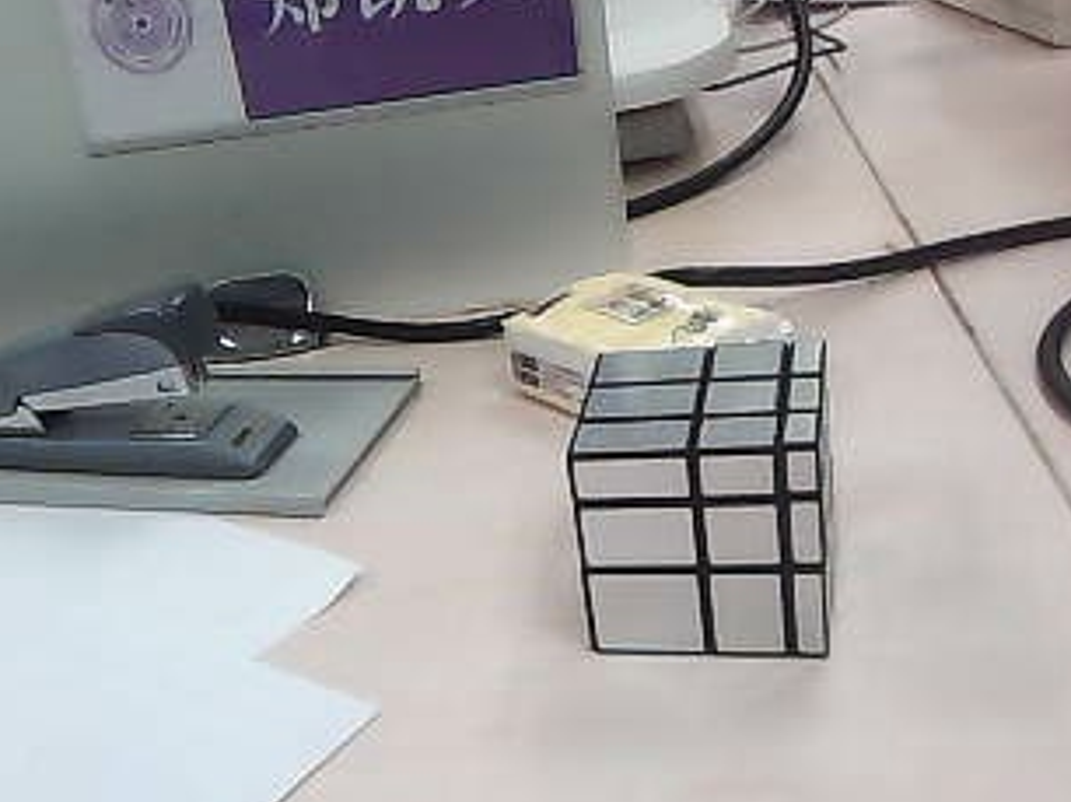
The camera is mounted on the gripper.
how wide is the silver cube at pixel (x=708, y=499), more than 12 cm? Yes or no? no
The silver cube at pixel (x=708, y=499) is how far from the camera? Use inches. 14.5 in
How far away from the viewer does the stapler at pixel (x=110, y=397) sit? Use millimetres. 522 mm
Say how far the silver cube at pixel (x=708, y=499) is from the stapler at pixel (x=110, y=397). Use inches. 8.9 in
